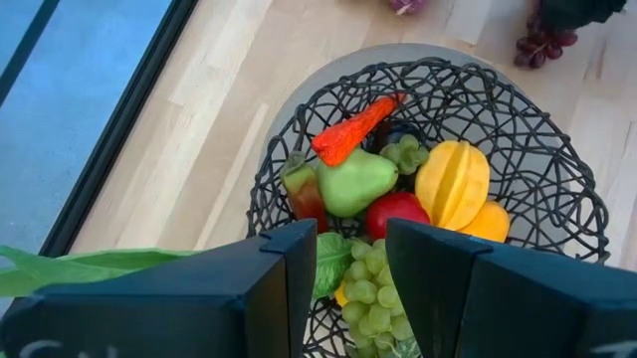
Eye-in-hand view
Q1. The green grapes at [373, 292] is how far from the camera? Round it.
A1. 27 centimeters

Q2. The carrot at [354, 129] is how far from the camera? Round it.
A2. 32 centimeters

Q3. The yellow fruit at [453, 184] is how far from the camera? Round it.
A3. 33 centimeters

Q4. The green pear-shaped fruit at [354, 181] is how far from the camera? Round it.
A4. 32 centimeters

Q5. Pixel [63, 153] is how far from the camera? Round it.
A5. 124 centimeters

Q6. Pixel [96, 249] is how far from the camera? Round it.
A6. 39 centimeters

